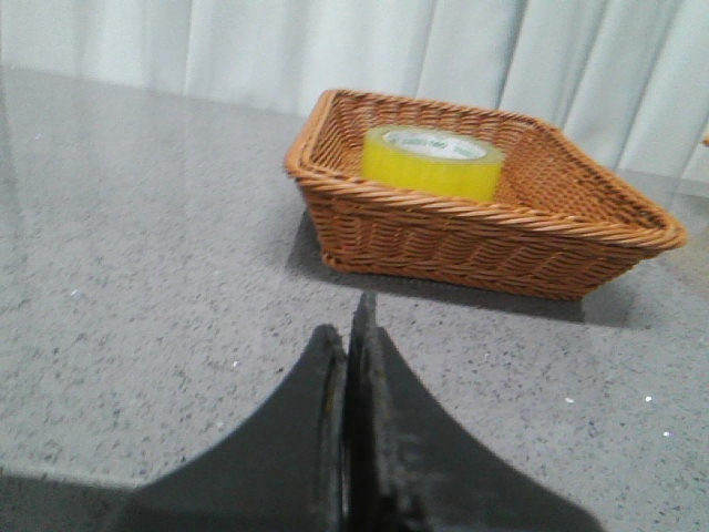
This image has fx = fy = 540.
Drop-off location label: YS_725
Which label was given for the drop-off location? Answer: The drop-off location label is YS_725.
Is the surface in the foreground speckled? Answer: Yes, it is speckled.
What distance is the brown wicker basket located at <476, 237> from the camera at in mm? Answer: Its depth is about 313 mm.
What distance separates the tape located at <432, 163> from the brown wicker basket located at <476, 237> in mm? Answer: 90 mm
distance camera the tape located at <432, 163>
Report lengths in mm. Answer: 384 mm, roughly.
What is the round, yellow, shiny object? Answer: A roll of tape.
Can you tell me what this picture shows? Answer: A brown wicker basket holding a roll of yellow tape sits on a speckled grey countertop, with dark gripper fingers in the foreground and a pale curtain-like backdrop behind.
